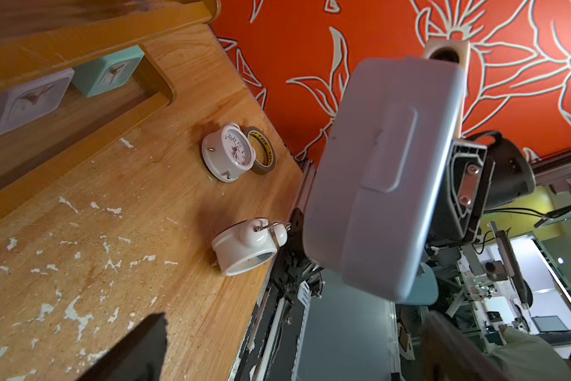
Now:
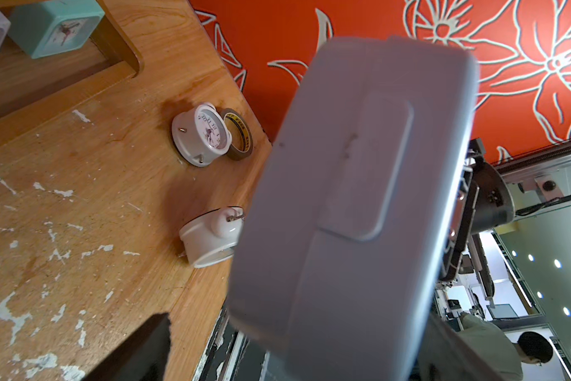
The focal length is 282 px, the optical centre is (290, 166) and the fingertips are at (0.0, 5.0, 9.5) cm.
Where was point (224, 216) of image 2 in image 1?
[251, 227]
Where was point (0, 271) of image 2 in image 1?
[68, 278]
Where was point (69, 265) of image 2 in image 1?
[121, 273]
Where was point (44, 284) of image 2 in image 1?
[101, 289]
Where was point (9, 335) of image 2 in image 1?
[77, 332]
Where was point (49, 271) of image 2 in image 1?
[105, 278]
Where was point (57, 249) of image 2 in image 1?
[111, 259]
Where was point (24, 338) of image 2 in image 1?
[88, 335]
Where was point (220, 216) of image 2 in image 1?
[248, 227]
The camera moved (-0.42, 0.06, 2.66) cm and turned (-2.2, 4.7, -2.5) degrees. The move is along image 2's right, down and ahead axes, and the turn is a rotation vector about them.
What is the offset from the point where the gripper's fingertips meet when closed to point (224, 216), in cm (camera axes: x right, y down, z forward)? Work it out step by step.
Same point in image 1: (251, 227)
Lens distortion: small
Without the rotation = (251, 227) rotated by (2.2, -4.7, 2.5) degrees = (225, 214)
Shift in y = 214 - 216 = -2 px, too small to triangulate
Depth by eye ≈ 33.1 cm
Right of the camera ≈ -7.8 cm
Down from the camera ≈ 5.5 cm
Offset = (right, down, depth) - fingertips = (-7.8, 5.5, 33.1) - (0.0, 5.0, 9.5) = (-7.8, 0.5, 23.6) cm
Between the fingers? no
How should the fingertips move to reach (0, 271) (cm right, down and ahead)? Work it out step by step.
Same point in image 1: (68, 278)
Lens distortion: small
Without the rotation = (68, 278) rotated by (2.2, -4.7, 2.5) degrees = (27, 262)
Shift in x = 27 - 0 = 27 px
Pixels from centre = 27 - 290 = -263 px
Depth = (focal length * move right - pixels from centre * move ahead) / shift = (282 * (-0.42) - (-263) * 2.66) / 27 = (-118.44 - (-699.58)) / 27 = 581.14 / 27 = 21.5 cm
Right of the camera ≈ -22.2 cm
Down from the camera ≈ 7.6 cm
Offset = (right, down, depth) - fingertips = (-22.2, 7.6, 21.5) - (0.0, 5.0, 9.5) = (-22.2, 2.6, 12.0) cm
Between the fingers? no
